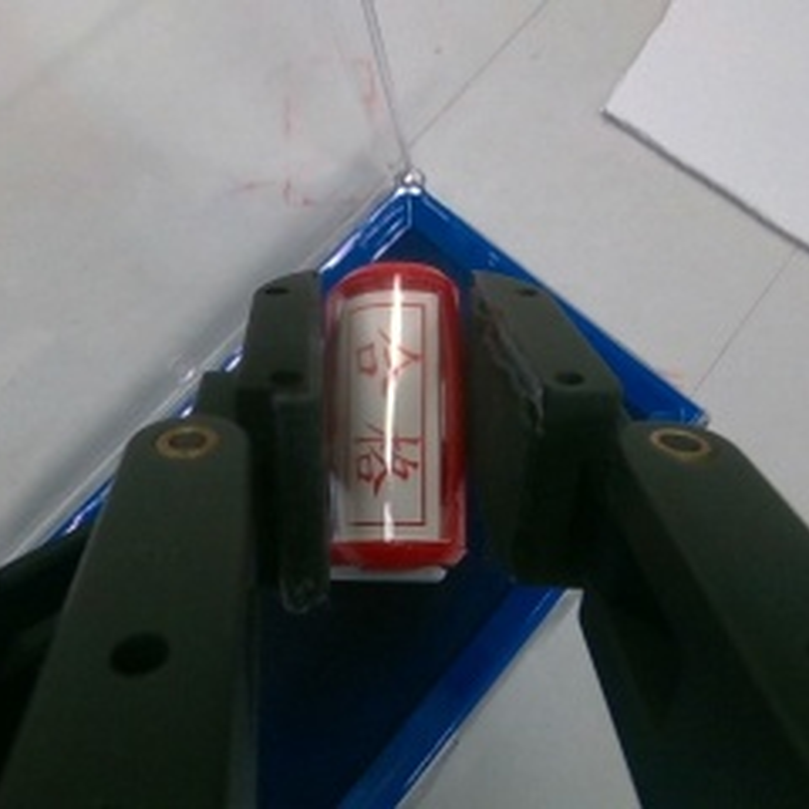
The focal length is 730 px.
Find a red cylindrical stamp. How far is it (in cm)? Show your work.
Pixel: (396, 342)
Endpoints: (393, 264), (399, 567)
Size in the image = √((399 - 393)² + (567 - 264)²) = 303 px
Physical size ≈ 4.5 cm
Depth = focal length · physical size / size in the image = 730 · 4.5 / 303 = 10.8 cm
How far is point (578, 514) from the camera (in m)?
0.088
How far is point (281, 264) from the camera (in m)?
0.177
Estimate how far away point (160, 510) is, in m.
0.069
